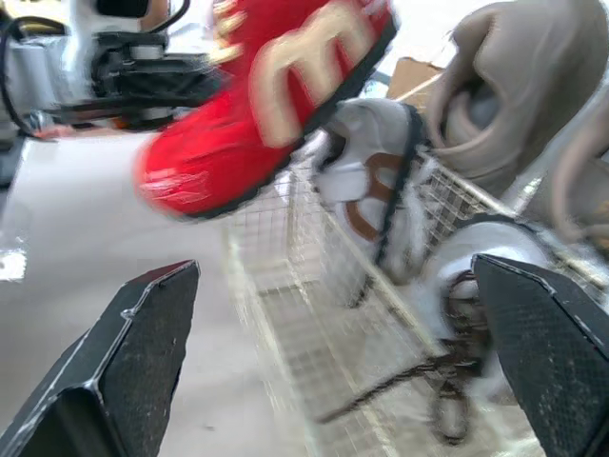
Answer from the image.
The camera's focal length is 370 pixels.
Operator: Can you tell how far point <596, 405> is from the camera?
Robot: 6.0 centimetres
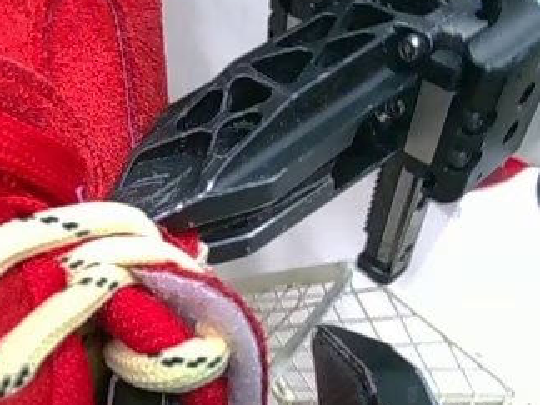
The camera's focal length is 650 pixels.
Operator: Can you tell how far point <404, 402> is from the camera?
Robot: 7.3 centimetres
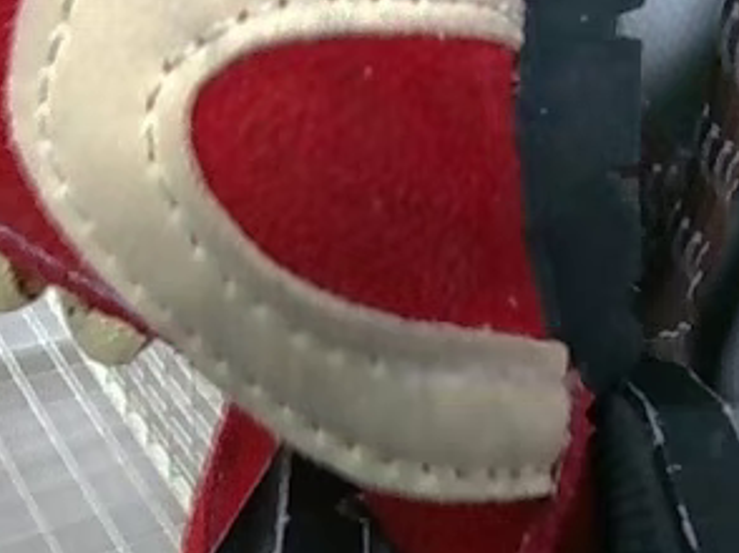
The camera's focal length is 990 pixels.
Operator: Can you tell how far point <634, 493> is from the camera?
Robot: 6.9 centimetres
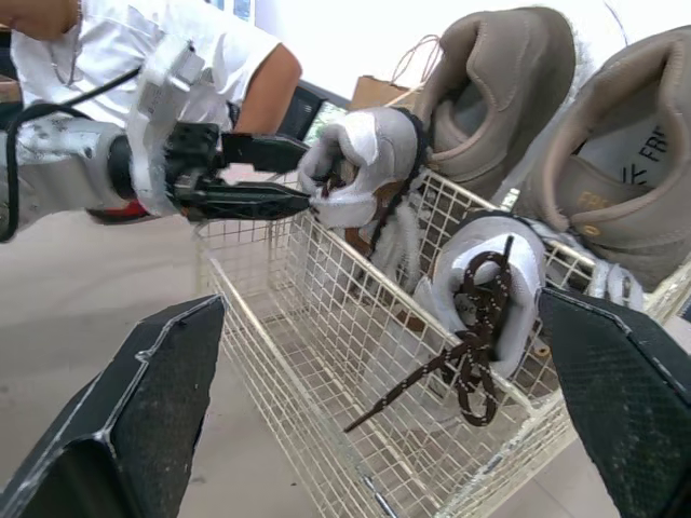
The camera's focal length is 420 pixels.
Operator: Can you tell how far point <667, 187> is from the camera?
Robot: 18.8 centimetres
